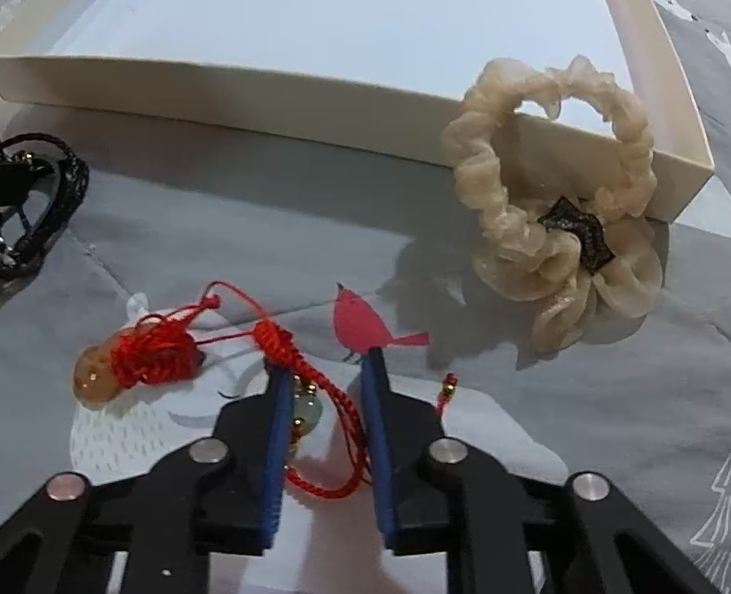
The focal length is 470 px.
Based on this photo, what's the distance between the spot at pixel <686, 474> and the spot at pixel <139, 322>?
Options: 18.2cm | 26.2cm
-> 18.2cm
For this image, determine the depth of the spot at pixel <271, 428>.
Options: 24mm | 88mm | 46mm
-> 88mm
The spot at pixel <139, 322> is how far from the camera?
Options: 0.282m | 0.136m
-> 0.136m
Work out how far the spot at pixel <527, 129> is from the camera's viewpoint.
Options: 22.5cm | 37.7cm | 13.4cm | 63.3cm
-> 13.4cm
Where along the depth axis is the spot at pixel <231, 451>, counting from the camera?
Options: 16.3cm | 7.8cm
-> 7.8cm
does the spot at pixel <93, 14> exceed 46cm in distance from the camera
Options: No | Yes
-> No
